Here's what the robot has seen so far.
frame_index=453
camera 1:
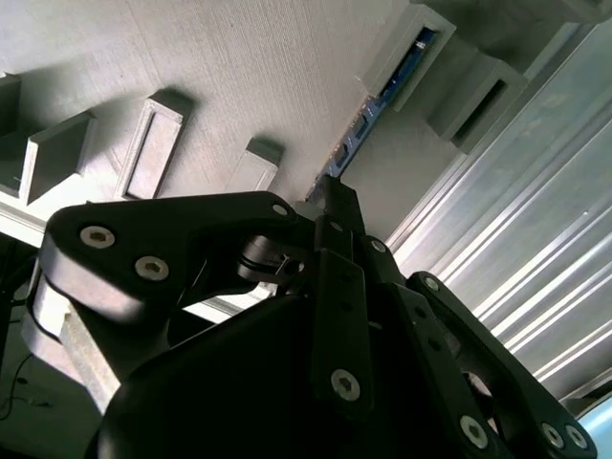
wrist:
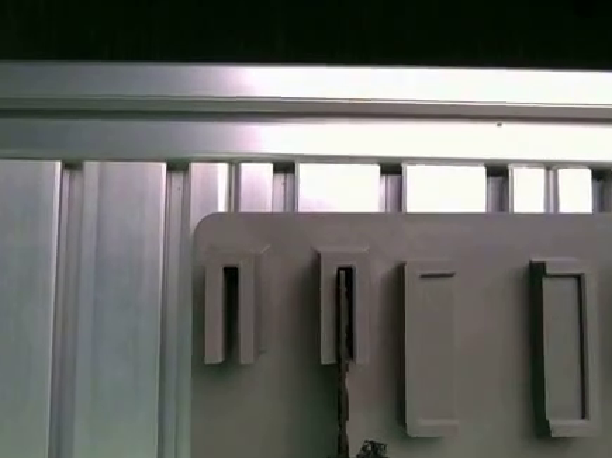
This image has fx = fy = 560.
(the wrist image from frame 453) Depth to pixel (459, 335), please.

about 196 millimetres

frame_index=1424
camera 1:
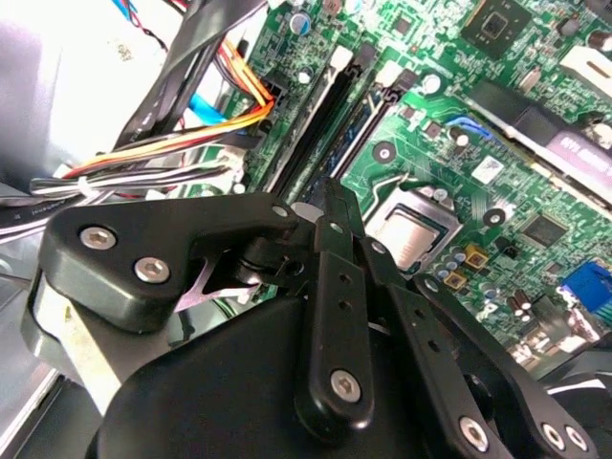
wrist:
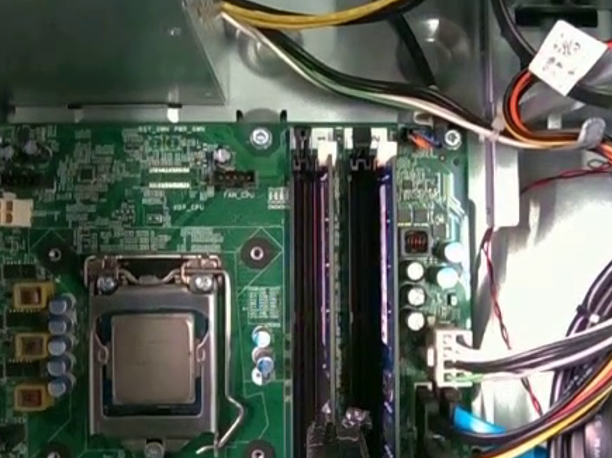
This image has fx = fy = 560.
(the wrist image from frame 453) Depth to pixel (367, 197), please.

about 204 millimetres

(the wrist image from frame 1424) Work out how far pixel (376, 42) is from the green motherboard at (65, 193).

about 134 millimetres

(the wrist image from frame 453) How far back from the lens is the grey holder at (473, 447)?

about 195 millimetres

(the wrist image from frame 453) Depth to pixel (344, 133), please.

about 206 millimetres

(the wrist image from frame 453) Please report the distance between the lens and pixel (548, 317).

about 189 millimetres

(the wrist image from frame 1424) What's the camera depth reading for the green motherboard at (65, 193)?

about 207 millimetres

